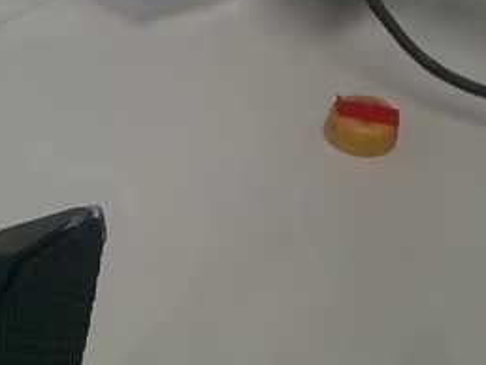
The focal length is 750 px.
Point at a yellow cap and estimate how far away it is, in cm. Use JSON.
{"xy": [362, 123], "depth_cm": 29.9}
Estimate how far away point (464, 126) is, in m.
0.326
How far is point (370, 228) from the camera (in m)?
0.271
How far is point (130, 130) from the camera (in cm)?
30.1
